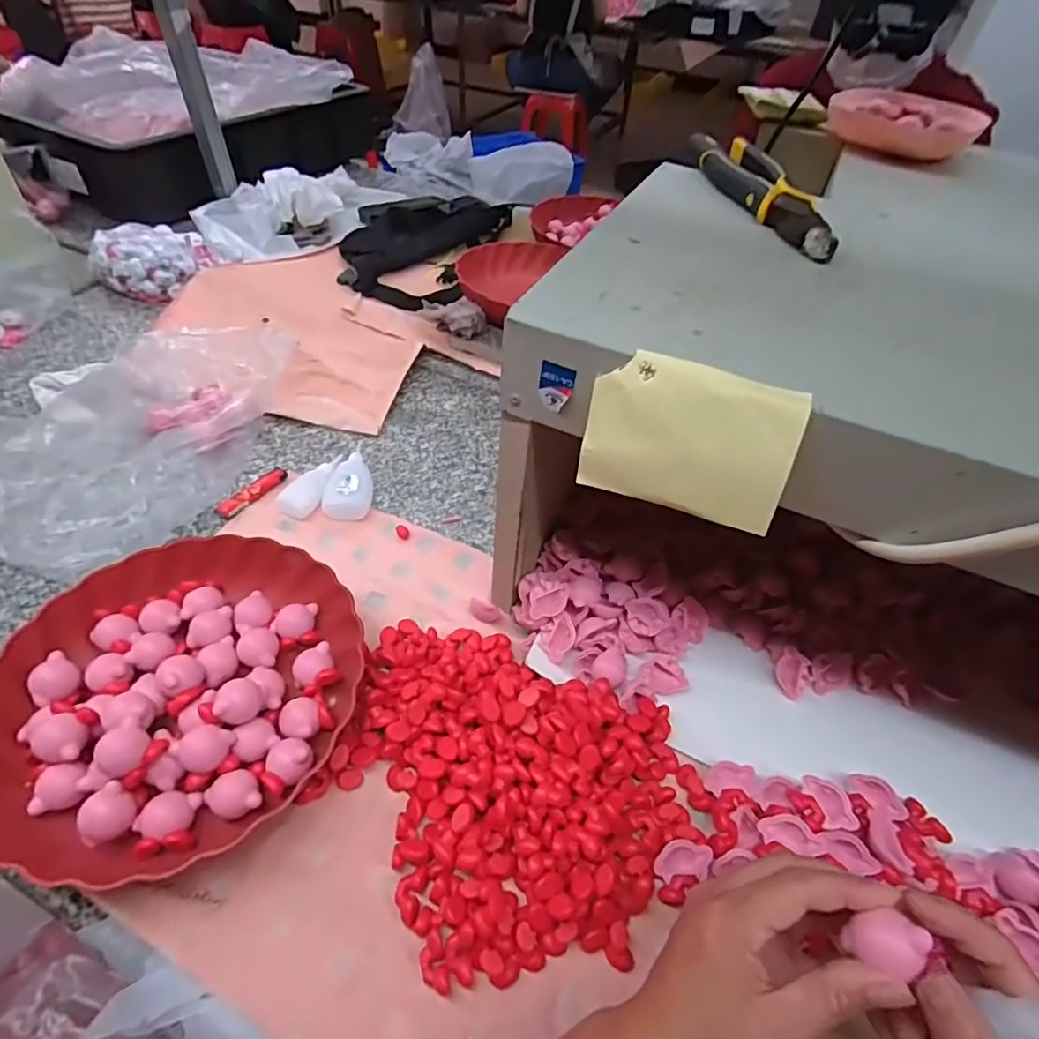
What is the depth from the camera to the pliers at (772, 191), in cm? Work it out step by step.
Opposite edges: (693, 134), (837, 248)
Physical size across the view ≈ 13.6 cm
Size in pixels = √((837 - 693)² + (248 - 134)²) = 184 px
Focal length ≈ 570 px
Depth = focal length × physical size / size in pixels = 570 × 13.6 / 184 = 42.1 cm
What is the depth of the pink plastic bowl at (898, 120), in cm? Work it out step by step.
Opposite edges: (828, 107), (975, 141)
Physical size across the view ≈ 15.7 cm
Size in pixels = √((975 - 828)² + (141 - 107)²) = 151 px
Depth = focal length × physical size / size in pixels = 570 × 15.7 / 151 = 59.3 cm
